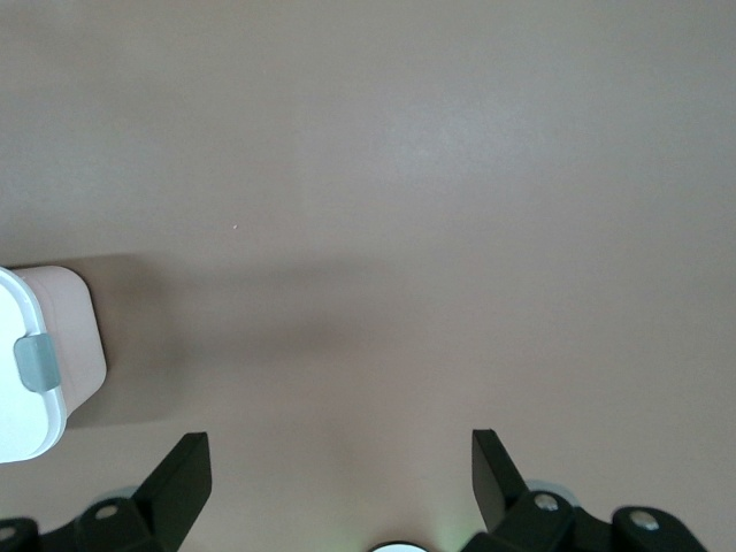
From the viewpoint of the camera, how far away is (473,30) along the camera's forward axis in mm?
557

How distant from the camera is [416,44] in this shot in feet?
1.843

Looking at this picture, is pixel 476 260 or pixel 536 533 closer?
pixel 536 533

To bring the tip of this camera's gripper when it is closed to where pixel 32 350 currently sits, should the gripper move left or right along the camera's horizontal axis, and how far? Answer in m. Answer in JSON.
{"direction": "left", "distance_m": 0.367}

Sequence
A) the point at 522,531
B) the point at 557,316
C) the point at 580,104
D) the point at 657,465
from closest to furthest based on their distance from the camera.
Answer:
the point at 522,531, the point at 580,104, the point at 557,316, the point at 657,465

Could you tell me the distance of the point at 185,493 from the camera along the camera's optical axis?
5.14 inches

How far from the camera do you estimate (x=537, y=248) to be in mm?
610

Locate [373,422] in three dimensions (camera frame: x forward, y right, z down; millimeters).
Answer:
(667, 4, 217)

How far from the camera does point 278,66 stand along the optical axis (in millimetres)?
571

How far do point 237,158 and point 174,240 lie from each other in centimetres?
14.7

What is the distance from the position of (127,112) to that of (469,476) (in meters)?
0.717

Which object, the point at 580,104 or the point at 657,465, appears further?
the point at 657,465

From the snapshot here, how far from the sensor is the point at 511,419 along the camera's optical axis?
2.168 ft

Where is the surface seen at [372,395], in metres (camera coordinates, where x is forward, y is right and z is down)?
(0.659, 0.002, 0.173)

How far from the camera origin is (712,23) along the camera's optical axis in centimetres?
54.8

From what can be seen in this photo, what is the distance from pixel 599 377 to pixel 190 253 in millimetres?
614

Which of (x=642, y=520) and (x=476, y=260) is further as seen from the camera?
(x=476, y=260)

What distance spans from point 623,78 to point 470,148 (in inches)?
8.29

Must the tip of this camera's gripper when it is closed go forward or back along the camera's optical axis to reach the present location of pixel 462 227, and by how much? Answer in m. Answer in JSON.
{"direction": "forward", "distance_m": 0.443}

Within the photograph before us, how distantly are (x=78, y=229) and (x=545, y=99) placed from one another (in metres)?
0.658

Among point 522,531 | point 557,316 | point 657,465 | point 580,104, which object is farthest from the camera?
point 657,465

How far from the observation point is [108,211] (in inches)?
24.16

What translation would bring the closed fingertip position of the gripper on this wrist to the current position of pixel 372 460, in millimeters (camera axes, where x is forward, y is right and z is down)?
(516, 13, 220)

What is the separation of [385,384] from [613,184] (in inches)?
16.45

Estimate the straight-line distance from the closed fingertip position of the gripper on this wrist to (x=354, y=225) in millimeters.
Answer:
465

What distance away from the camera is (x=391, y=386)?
65.5 cm

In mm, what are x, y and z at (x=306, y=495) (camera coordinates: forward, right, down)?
(695, -101, 341)
